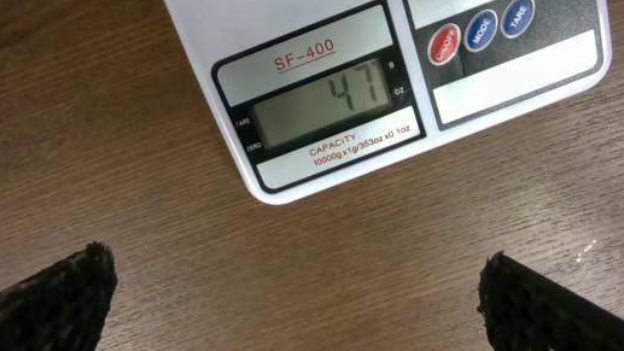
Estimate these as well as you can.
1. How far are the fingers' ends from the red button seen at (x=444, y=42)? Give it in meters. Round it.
0.10
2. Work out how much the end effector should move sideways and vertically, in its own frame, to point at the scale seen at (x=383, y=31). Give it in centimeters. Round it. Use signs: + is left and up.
[-3, 4]
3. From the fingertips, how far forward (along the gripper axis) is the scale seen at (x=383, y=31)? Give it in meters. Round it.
0.08
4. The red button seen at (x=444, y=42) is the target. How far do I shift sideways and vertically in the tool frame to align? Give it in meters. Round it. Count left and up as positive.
[-0.05, 0.04]
